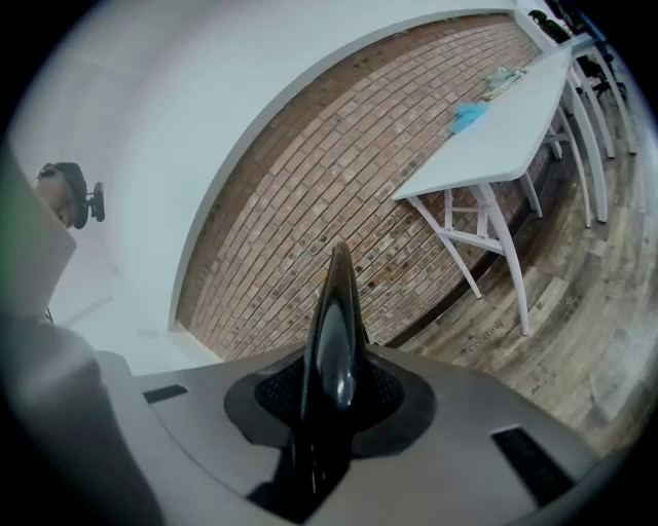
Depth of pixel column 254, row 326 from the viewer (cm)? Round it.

93 centimeters

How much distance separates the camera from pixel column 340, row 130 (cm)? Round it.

56 centimeters

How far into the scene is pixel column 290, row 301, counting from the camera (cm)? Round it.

85 centimeters

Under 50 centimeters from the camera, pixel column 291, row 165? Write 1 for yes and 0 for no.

0

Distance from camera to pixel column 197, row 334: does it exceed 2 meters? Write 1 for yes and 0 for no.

0

